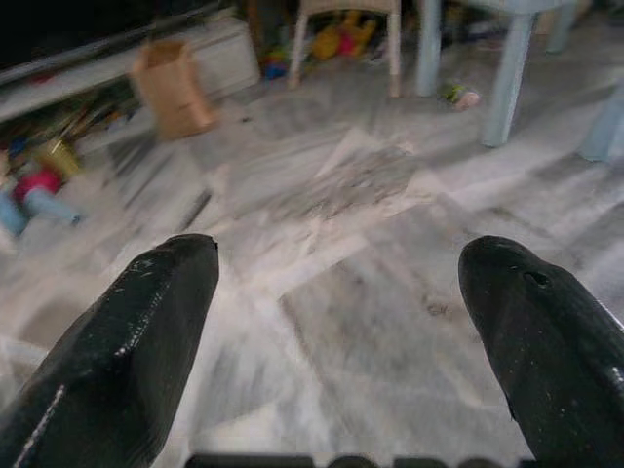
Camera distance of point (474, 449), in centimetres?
74.9 cm.

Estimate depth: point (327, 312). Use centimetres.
Roughly 100.1 cm.

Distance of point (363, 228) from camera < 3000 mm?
yes

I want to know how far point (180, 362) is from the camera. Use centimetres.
I'd say 7.8 cm.

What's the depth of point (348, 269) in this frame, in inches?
I'd estimate 42.7 in.

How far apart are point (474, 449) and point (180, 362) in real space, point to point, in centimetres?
Around 84.2 cm.

